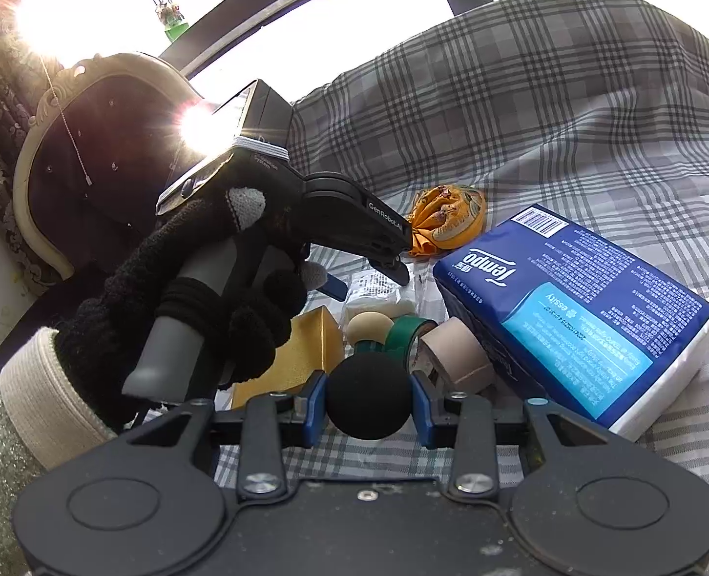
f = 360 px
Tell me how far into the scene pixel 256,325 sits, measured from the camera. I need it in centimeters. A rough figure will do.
17 centimeters
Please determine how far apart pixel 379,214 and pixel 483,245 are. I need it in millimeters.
72 millimeters
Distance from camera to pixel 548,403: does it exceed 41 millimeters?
yes
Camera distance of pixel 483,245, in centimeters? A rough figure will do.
23 centimeters
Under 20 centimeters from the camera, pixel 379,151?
no
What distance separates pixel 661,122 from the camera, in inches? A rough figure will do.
11 inches
